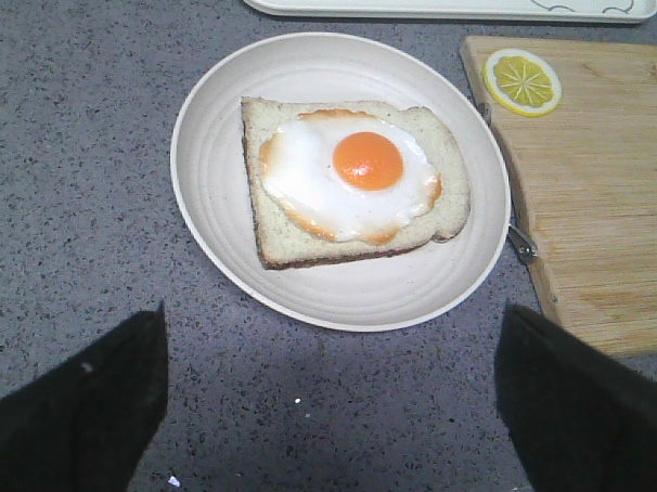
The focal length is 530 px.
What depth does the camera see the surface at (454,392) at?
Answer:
0.289m.
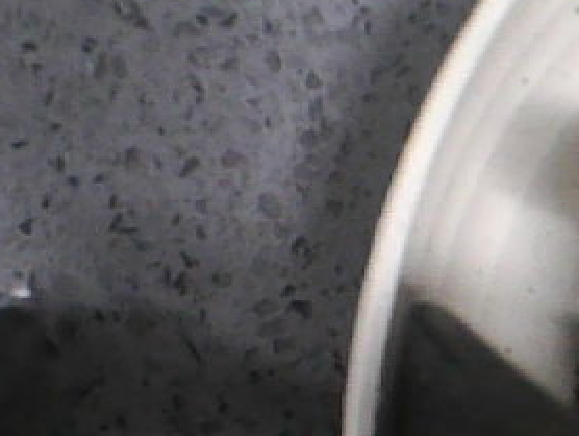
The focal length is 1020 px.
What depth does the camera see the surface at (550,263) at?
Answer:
0.147m.
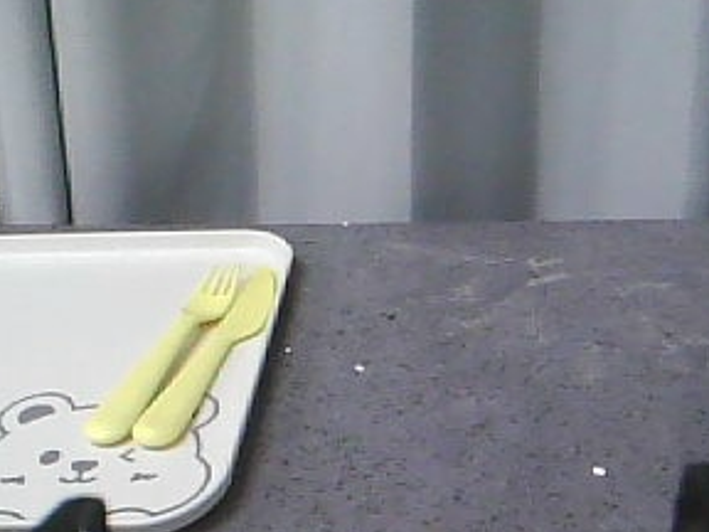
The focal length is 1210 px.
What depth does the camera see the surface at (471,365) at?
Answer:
0.592m.
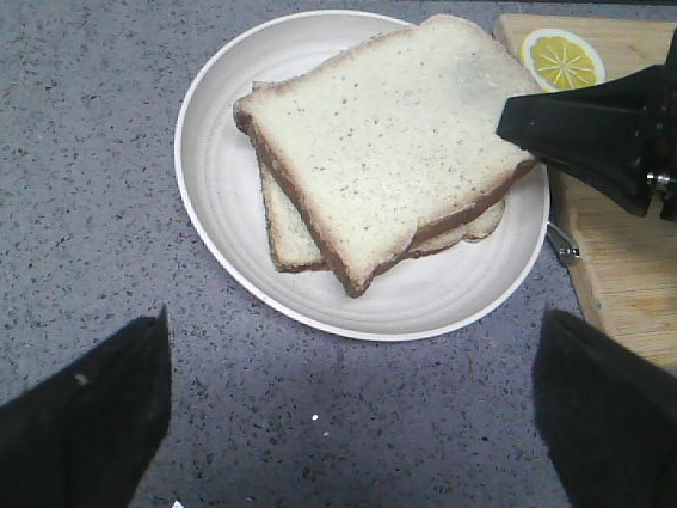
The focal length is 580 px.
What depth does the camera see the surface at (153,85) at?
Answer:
0.324m.
